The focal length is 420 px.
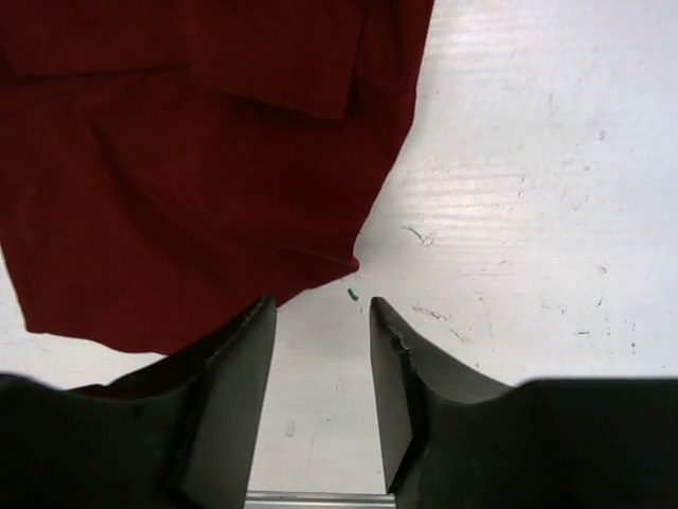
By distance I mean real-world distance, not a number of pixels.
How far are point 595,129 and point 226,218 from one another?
170 millimetres

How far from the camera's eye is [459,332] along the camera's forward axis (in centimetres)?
22.4

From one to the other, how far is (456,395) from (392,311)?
63mm

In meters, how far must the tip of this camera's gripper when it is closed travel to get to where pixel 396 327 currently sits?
0.044

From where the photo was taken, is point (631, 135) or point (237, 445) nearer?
point (237, 445)

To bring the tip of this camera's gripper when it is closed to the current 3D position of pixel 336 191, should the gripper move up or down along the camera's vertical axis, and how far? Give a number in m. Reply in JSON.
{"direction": "up", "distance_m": 0.048}

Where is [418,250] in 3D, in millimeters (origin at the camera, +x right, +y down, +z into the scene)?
(39, -5, 206)

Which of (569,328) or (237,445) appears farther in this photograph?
(569,328)

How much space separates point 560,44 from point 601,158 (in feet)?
0.174

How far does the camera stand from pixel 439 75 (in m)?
0.173

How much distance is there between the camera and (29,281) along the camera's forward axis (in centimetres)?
21.7

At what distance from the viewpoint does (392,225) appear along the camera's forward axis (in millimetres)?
201

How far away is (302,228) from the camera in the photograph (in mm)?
197

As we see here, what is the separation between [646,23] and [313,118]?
13.7cm

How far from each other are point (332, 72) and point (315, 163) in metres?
0.039

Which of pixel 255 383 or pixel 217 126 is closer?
pixel 255 383

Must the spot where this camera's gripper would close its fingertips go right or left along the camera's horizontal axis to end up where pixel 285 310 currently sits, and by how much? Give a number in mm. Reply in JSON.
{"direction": "left", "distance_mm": 23}

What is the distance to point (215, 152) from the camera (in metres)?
0.186

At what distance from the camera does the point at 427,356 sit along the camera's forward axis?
0.090 meters

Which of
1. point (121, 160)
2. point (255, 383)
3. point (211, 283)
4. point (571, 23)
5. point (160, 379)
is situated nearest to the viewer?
point (160, 379)

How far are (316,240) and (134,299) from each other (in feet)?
0.340

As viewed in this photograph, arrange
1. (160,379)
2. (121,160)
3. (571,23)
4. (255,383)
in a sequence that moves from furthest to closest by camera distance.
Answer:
(121,160), (571,23), (255,383), (160,379)

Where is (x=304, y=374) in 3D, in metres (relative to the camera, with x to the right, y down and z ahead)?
(-0.020, 0.066, 0.241)

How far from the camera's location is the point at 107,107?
0.590 ft

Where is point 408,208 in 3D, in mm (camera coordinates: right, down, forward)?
(33, -25, 197)

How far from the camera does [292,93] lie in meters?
0.163

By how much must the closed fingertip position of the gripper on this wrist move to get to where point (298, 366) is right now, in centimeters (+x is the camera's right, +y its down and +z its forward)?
(-1.7, 4.4, 8.9)
